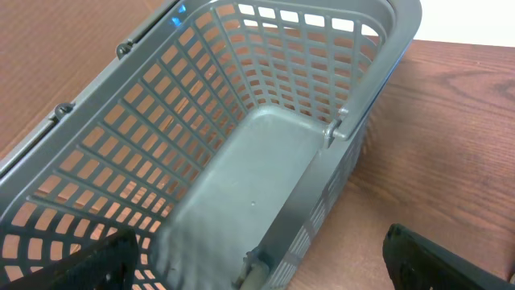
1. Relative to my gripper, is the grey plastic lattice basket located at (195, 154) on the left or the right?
I'd say left.
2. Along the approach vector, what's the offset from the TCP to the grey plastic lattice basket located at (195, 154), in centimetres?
32.6 cm more.
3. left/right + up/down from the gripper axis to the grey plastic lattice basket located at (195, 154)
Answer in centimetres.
Move the gripper 11.0 cm left and 14.0 cm down.
